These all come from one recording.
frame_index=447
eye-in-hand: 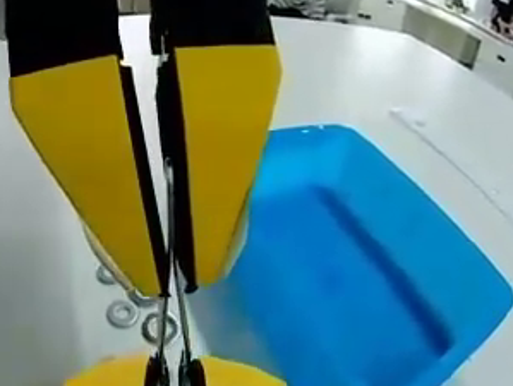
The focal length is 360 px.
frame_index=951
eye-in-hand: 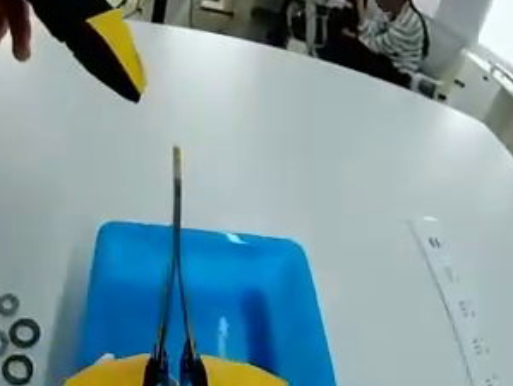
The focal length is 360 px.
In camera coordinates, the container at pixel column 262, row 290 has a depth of 236mm.
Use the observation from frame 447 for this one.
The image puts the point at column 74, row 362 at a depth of 138mm.
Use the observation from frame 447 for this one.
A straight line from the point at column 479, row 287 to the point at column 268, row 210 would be 145mm long.
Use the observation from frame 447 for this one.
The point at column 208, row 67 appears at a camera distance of 64mm.
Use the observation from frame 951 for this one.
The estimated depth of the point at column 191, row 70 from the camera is 487mm.
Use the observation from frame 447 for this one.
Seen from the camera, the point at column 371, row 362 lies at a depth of 168mm.
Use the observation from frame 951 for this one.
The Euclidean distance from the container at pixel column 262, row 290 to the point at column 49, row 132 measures 244mm.
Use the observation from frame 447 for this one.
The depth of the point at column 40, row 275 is 168mm.
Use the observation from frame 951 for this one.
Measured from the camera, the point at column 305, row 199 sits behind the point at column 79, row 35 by 203mm.
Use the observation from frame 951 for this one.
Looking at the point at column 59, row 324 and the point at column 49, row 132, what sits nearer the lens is the point at column 59, row 324.
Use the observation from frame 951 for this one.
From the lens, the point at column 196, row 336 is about 207mm away.
